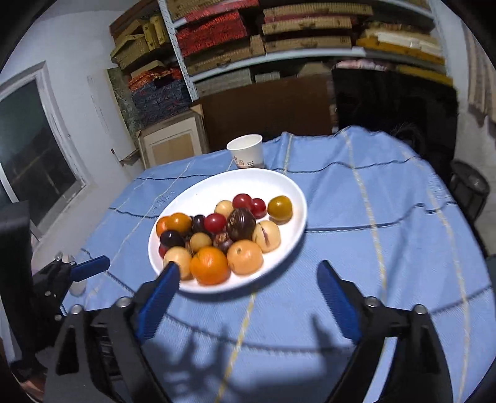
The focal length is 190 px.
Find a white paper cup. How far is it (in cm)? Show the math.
Pixel: (245, 151)
Edge pixels: (230, 153), (262, 150)
Size in pixels = √((262 − 230)² + (153 − 150)²) = 32 px
Actual size ≈ 6.2 cm
Depth = focal length × actual size / size in pixels = 190 × 6.2 / 32 = 36.8 cm
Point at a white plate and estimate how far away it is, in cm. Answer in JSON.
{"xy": [272, 183], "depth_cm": 33.0}
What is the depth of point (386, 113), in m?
0.781
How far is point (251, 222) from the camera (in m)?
0.234
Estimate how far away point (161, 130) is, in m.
1.246
